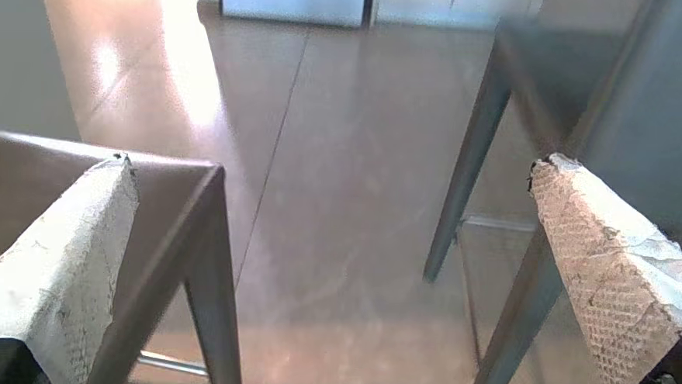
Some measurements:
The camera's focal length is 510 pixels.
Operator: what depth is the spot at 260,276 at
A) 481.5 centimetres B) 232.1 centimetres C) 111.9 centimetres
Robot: C
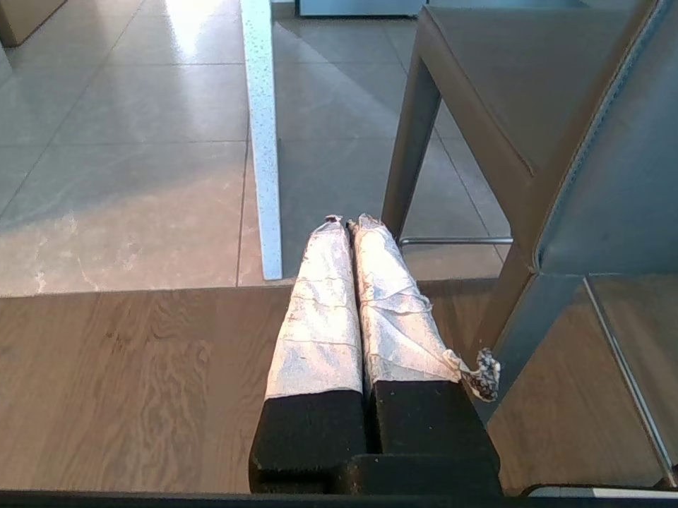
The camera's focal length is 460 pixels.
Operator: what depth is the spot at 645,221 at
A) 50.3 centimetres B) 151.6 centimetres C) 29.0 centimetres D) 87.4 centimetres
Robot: C
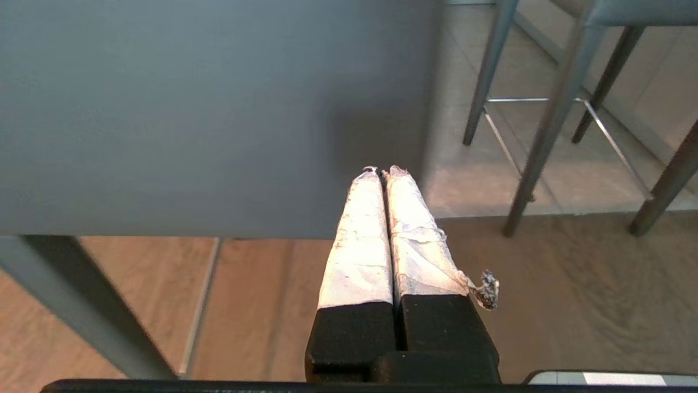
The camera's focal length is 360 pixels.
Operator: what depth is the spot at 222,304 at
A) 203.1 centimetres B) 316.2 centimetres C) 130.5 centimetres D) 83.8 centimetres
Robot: D
